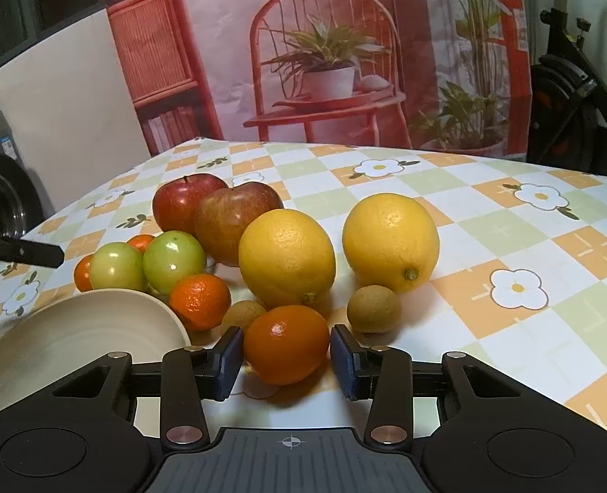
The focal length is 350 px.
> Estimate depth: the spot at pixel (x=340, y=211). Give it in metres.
Its depth is about 0.307 m.
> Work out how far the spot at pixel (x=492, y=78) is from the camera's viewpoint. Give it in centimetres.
Looks like 90.1 cm.
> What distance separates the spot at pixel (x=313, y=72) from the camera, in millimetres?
846 mm from the camera.
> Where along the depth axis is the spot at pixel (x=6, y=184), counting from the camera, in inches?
Roughly 36.1 in from the viewpoint.
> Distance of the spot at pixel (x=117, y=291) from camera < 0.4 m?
Yep.
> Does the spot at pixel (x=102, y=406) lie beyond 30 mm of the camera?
Yep.
